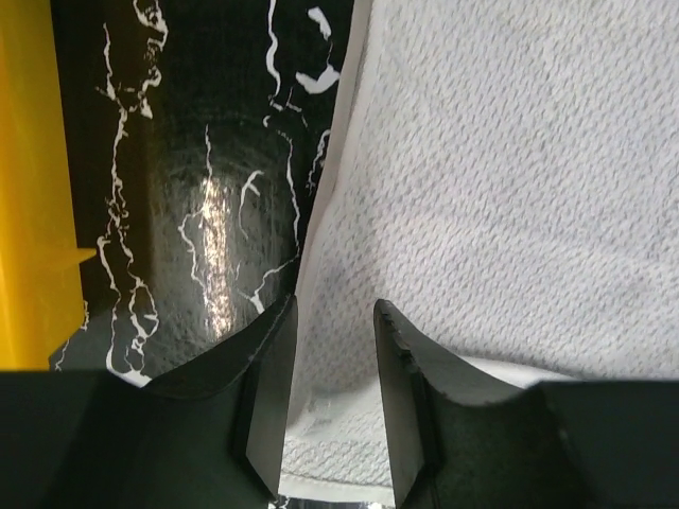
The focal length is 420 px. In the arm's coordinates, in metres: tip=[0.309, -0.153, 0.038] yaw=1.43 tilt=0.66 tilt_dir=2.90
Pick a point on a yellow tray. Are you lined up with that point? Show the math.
Yellow tray: at (24, 98)
Where the gripper would land if it went straight down: (332, 296)
Error right in the picture ≈ -0.096 m
Error up in the picture ≈ 0.070 m
Picture right, in the arm's axes = (cos(yaw), sin(yaw)) = (cos(1.43), sin(1.43)) = (0.140, 0.990)
Picture up, in the arm's axes = (-sin(yaw), cos(yaw)) = (-0.990, 0.140)
Move = error right · picture right + error up · picture up = -0.096 · (0.140, 0.990) + 0.070 · (-0.990, 0.140) = (-0.083, -0.085) m
Goal = tip + move = (0.309, -0.153) + (-0.083, -0.085) = (0.226, -0.238) m
Length of the move = √((-0.083)² + (-0.085)²) = 0.119 m
Lined up (within 0.02 m)? 0.119 ≥ 0.02, so no
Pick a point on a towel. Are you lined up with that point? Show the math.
Towel: at (503, 204)
Where the gripper would land if it went straight down: (332, 296)
Error right in the picture ≈ 0.068 m
Error up in the picture ≈ 0.038 m
Picture right, in the arm's axes = (cos(yaw), sin(yaw)) = (cos(1.43), sin(1.43)) = (0.140, 0.990)
Picture up, in the arm's axes = (-sin(yaw), cos(yaw)) = (-0.990, 0.140)
Move = error right · picture right + error up · picture up = 0.068 · (0.140, 0.990) + 0.038 · (-0.990, 0.140) = (-0.028, 0.073) m
Goal = tip + move = (0.309, -0.153) + (-0.028, 0.073) = (0.281, -0.080) m
Length of the move = √((-0.028)² + 0.073²) = 0.078 m
Lined up (within 0.02 m)? 0.078 ≥ 0.02, so no
